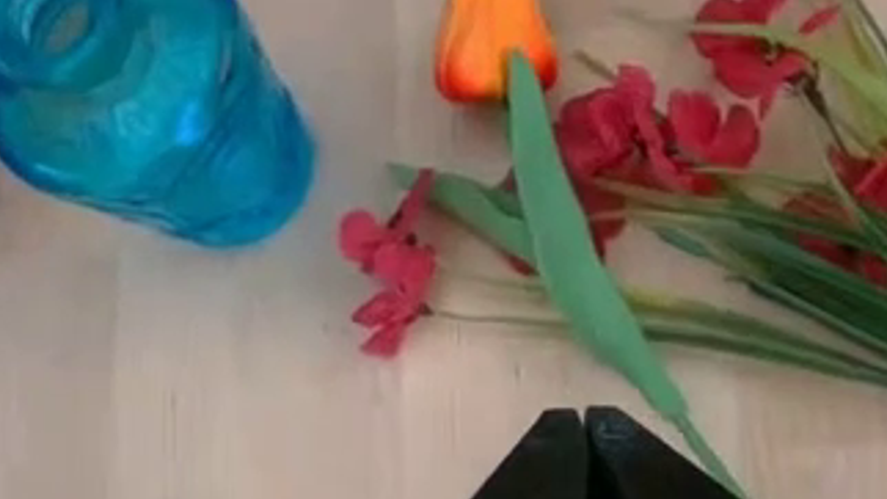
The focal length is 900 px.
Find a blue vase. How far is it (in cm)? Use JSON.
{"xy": [133, 84], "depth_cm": 20.4}
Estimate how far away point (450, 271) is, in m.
0.270
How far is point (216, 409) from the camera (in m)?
0.274
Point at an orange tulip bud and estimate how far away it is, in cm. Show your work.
Pixel: (491, 28)
Opposite edges: (442, 26), (549, 26)
Apparent size = 549 − 442 = 107 px
Actual size ≈ 3.0 cm
Depth = focal length × actual size ÷ apparent size = 900 × 3.0 ÷ 107 = 25.2 cm
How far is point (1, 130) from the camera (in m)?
0.214
